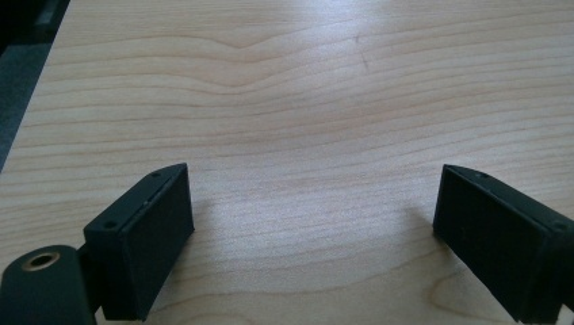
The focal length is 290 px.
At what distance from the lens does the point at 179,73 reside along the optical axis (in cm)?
13.2

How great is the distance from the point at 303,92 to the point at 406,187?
58 mm

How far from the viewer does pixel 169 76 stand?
0.132m

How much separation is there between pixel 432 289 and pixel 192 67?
129mm

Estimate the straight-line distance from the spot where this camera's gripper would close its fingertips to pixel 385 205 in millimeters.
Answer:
28

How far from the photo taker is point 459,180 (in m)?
0.079

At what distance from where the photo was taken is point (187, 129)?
0.391ft

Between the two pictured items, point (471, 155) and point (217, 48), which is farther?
point (217, 48)

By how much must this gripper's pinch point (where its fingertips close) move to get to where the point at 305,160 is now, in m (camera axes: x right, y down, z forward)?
(-0.003, -0.008, 0.000)

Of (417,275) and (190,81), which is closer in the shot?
(417,275)

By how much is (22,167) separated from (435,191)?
0.156 meters

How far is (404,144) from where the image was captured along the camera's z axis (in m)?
0.117

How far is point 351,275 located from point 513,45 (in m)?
0.139

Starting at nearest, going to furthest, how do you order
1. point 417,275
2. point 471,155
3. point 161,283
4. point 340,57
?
point 161,283 < point 417,275 < point 471,155 < point 340,57

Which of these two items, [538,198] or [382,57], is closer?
[538,198]

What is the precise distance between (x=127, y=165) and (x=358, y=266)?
0.091 meters

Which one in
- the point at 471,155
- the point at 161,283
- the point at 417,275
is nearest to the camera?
the point at 161,283

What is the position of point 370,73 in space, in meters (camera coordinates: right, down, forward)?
(0.038, -0.040, 0.133)

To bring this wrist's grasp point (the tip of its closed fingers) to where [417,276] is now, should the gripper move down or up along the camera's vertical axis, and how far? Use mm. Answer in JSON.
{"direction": "down", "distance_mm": 29}

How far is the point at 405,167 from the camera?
0.369 ft

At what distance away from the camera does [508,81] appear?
132mm

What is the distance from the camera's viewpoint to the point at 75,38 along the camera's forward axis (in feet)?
0.469

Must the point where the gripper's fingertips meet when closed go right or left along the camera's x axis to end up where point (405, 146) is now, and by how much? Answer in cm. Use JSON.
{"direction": "right", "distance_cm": 3.7}

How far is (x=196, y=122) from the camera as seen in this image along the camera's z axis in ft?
0.396

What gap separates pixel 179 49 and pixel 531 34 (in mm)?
174

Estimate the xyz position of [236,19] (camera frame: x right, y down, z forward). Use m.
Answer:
(-0.026, -0.073, 0.149)

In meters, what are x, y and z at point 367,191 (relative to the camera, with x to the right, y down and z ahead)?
(0.029, 0.011, 0.108)
